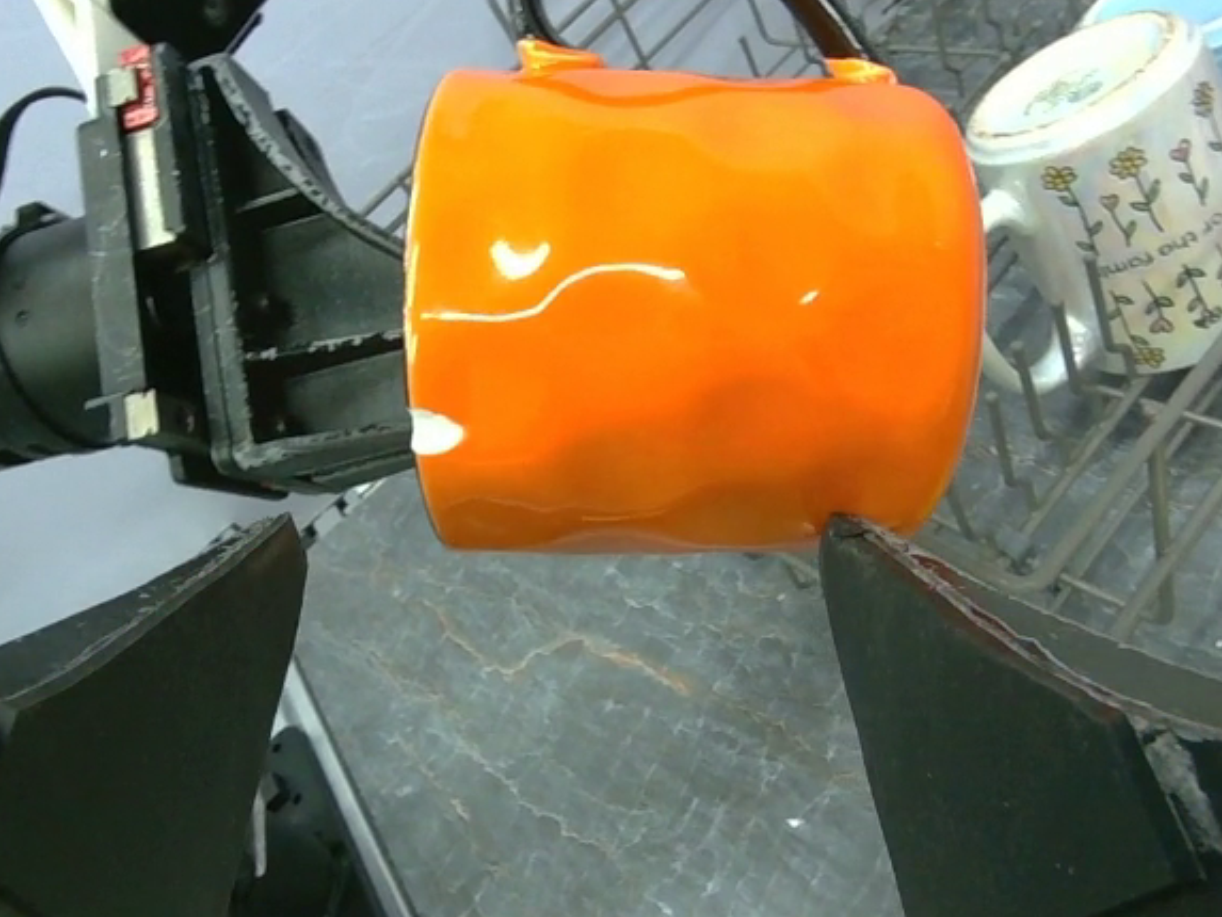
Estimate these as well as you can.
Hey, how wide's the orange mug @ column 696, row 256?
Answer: I'd say 8.4 centimetres.
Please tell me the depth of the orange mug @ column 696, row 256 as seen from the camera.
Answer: Roughly 13.2 centimetres.
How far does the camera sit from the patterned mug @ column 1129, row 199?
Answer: 33.1 centimetres, roughly.
